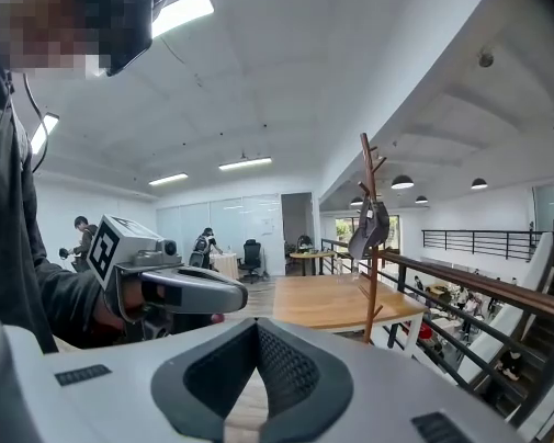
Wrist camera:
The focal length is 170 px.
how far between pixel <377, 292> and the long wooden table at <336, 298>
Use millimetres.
That's roughly 346 millimetres.
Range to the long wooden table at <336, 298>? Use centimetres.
I'd say 105.6 centimetres.
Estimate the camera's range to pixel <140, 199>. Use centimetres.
It's roughly 421.5 centimetres from the lens.
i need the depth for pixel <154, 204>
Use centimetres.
Roughly 460.7 centimetres from the viewpoint.
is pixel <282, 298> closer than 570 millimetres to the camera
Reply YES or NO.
NO
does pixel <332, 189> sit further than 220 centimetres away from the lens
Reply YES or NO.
YES
